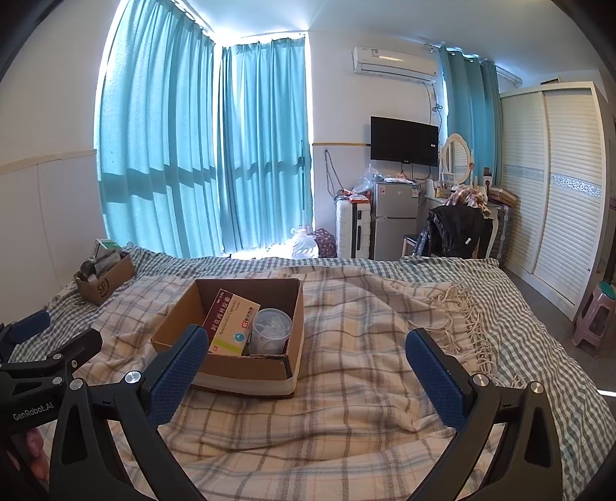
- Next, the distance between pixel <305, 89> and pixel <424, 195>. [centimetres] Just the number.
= 161.0
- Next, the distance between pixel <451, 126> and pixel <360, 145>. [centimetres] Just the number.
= 105.1
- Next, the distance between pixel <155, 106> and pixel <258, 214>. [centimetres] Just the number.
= 155.5
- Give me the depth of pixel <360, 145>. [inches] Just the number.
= 81.6
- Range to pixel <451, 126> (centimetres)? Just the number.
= 185.8
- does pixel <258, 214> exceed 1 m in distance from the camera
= yes
